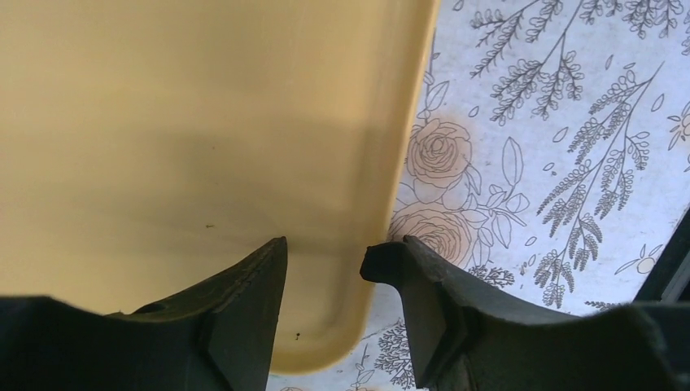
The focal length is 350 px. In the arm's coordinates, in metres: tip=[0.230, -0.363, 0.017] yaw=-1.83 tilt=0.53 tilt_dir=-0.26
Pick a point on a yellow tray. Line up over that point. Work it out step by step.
Yellow tray: at (207, 116)
Spot straight below the gripper: (341, 240)
Error right in the image ≈ -0.050 m
Error up in the image ≈ 0.053 m
Image right, in the arm's axes = (cos(yaw), sin(yaw)) = (cos(-1.83), sin(-1.83)) = (-0.256, -0.967)
Image up, in the arm's axes = (-sin(yaw), cos(yaw)) = (0.967, -0.256)
Move = error right · image right + error up · image up = -0.050 · (-0.256, -0.967) + 0.053 · (0.967, -0.256) = (0.064, 0.035) m
New position = tip + move = (0.230, -0.363) + (0.064, 0.035) = (0.294, -0.328) m
Distance to move = √(0.064² + 0.035²) = 0.073 m
Lined up before the move (within 0.02 m)? 0.073 ≥ 0.02, so no
